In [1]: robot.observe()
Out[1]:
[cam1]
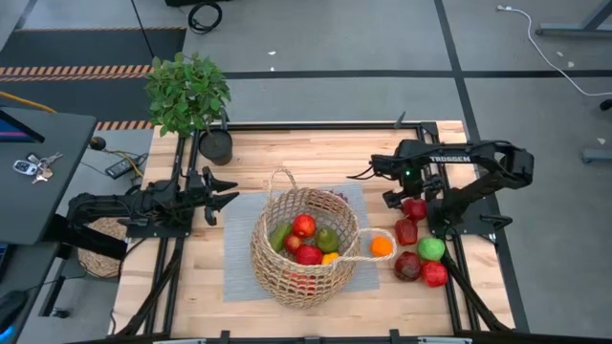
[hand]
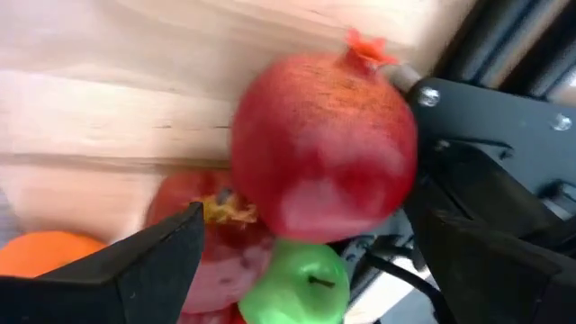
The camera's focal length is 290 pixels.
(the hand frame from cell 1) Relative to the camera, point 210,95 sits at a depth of 5.8 in.
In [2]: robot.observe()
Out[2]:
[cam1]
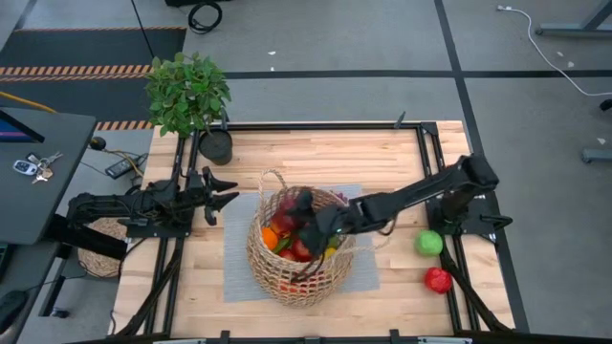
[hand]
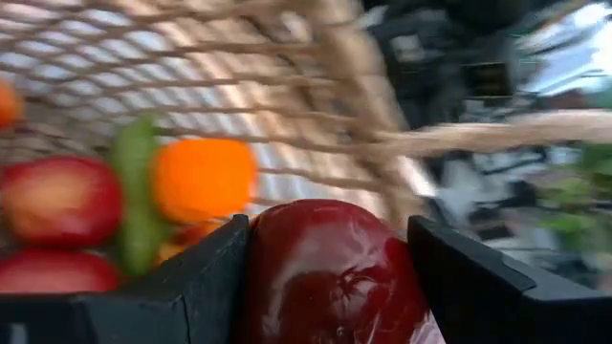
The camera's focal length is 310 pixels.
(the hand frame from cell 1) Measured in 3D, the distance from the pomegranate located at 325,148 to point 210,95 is 3.0 in.
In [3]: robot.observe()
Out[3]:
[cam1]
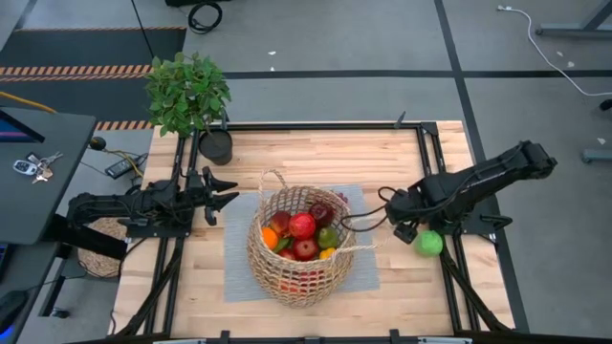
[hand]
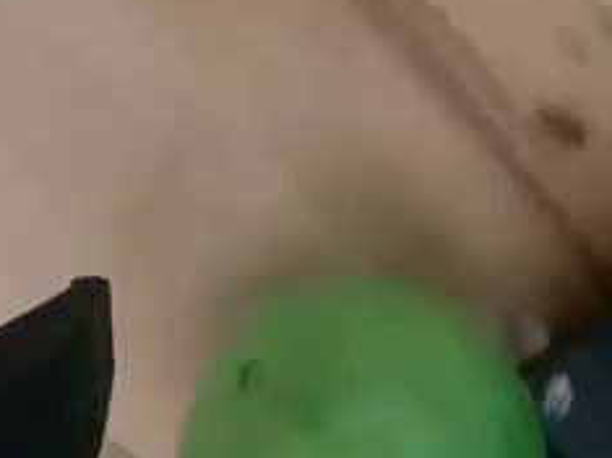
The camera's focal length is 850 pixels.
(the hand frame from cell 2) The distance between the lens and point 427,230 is 3.6 in.
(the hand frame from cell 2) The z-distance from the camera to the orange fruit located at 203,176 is 8.1 in.
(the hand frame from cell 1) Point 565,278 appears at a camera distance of 2.2 in.
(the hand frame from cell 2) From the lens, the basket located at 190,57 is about 8.2 in away.
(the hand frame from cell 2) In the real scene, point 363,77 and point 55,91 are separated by 8.8 in, point to point.
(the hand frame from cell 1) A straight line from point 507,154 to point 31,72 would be 10.0 in long.
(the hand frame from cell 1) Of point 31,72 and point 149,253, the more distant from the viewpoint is point 31,72.
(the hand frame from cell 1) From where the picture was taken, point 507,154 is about 7.1 in away.
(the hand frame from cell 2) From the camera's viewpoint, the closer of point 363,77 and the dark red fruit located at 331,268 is the dark red fruit located at 331,268.
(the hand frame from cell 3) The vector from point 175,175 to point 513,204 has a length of 3.3 in.
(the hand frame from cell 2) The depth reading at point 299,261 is 3.3 in.
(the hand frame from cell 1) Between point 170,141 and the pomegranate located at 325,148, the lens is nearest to the pomegranate located at 325,148.
